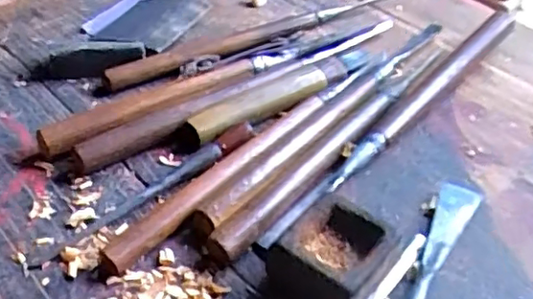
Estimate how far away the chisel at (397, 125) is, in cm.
38.9
